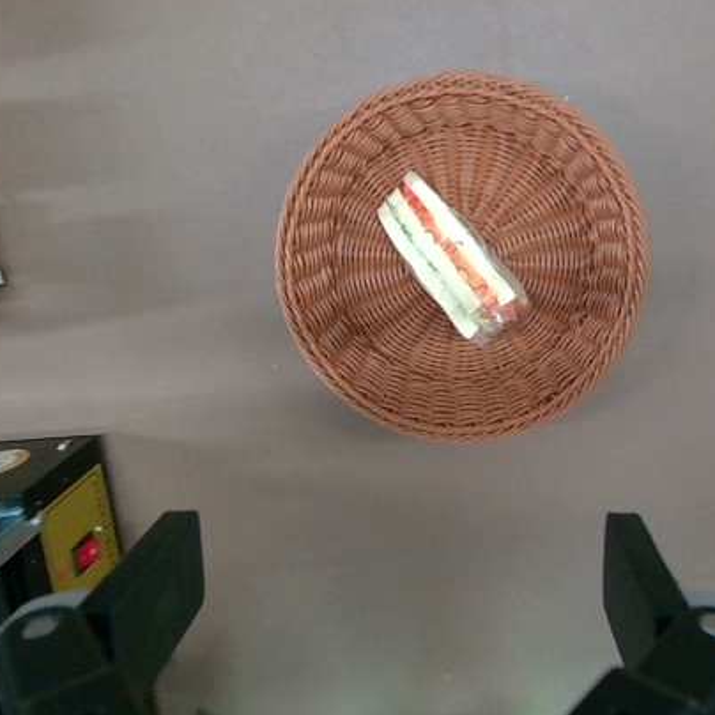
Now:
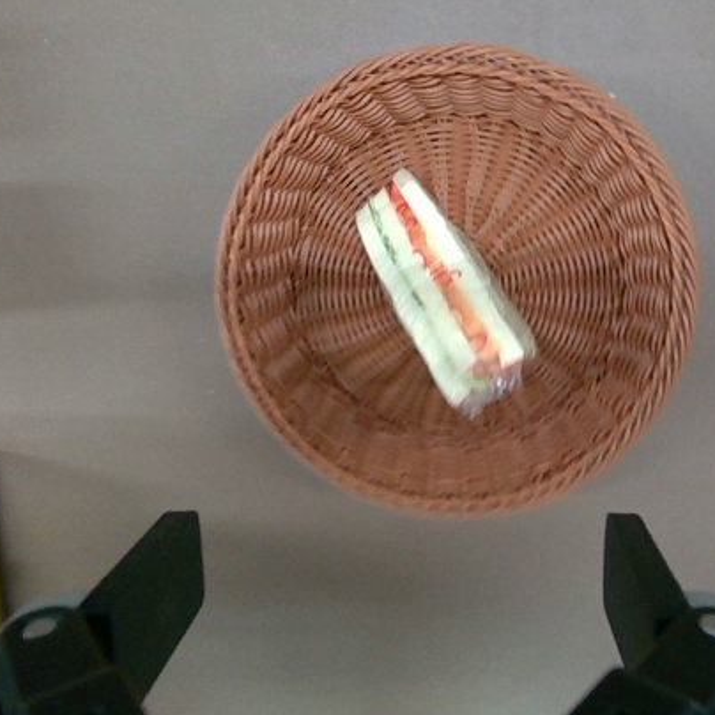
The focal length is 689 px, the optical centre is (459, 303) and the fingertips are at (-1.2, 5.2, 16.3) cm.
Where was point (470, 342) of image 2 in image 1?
[475, 291]
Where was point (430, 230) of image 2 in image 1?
[437, 215]
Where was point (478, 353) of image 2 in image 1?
[482, 298]
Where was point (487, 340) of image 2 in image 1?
[487, 288]
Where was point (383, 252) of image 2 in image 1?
[401, 235]
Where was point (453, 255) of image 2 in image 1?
[456, 231]
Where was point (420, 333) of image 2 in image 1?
[436, 290]
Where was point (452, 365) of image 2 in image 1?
[463, 309]
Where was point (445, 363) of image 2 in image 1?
[457, 309]
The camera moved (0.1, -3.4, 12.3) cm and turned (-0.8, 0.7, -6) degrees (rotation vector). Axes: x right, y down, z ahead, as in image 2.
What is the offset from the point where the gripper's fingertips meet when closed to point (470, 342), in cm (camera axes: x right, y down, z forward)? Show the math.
Same point in image 1: (475, 291)
Lens distortion: small
Without the rotation = (475, 291) rotated by (0.8, -0.7, 6) degrees = (468, 283)
Parallax in y = 283 − 342 = -59 px
Pixels from centre = 283 − 303 = -20 px
Depth = (focal length × move down − pixels from centre × move ahead) ÷ parallax = (689 × (-3.4) − (-20) × 12.3) ÷ (-59) = (-2342.6 − (-246)) ÷ (-59) = -2096.6 ÷ (-59) = 35.5 cm
Right of the camera = (x − centre x) × depth ÷ focal length = (470 − 459) × 35.5 ÷ 689 = 0.6 cm
Down from the camera = (y − centre y) × depth ÷ focal length = (342 − 303) × 35.5 ÷ 689 = 2.0 cm
Offset = (right, down, depth) − fingertips = (0.6, 2.0, 35.5) − (-1.2, 5.2, 16.3) = (1.8, -3.2, 19.2) cm
Between the fingers? no
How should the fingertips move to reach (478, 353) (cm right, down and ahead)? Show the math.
Same point in image 1: (482, 298)
Lens distortion: small
Without the rotation = (482, 298) rotated by (0.8, -0.7, 6) degrees = (474, 290)
Parallax in y = 290 − 353 = -63 px
Pixels from centre = 290 − 303 = -13 px
Depth = (focal length × move down − pixels from centre × move ahead) ÷ parallax = (689 × (-3.4) − (-13) × 12.3) ÷ (-63) = (-2342.6 − (-159.9)) ÷ (-63) = -2182.7 ÷ (-63) = 34.6 cm
Right of the camera = (x − centre x) × depth ÷ focal length = (478 − 459) × 34.6 ÷ 689 = 1.0 cm
Down from the camera = (y − centre y) × depth ÷ focal length = (353 − 303) × 34.6 ÷ 689 = 2.5 cm
Offset = (right, down, depth) − fingertips = (1.0, 2.5, 34.6) − (-1.2, 5.2, 16.3) = (2.2, -2.7, 18.3) cm
Between the fingers? no
